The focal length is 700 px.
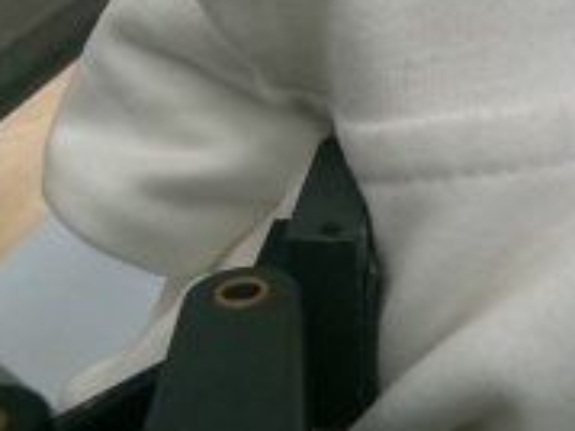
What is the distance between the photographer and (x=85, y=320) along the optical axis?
34.4cm

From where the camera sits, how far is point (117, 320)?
340 millimetres

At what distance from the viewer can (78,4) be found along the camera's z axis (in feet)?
5.64

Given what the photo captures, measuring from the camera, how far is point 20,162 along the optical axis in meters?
0.44

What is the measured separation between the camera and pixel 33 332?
13.62 inches
